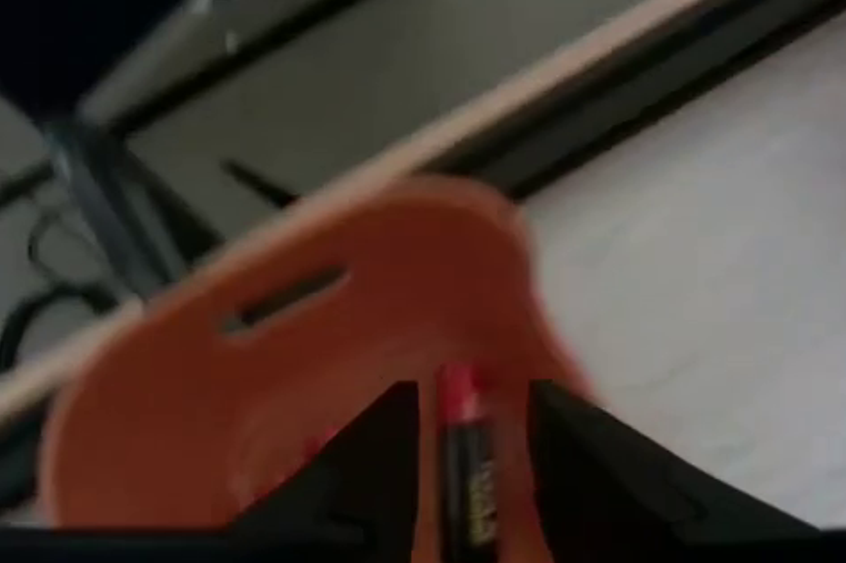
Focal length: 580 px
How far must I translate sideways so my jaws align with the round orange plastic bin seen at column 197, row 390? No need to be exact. 6 cm left
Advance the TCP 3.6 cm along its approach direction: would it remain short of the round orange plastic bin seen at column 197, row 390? no
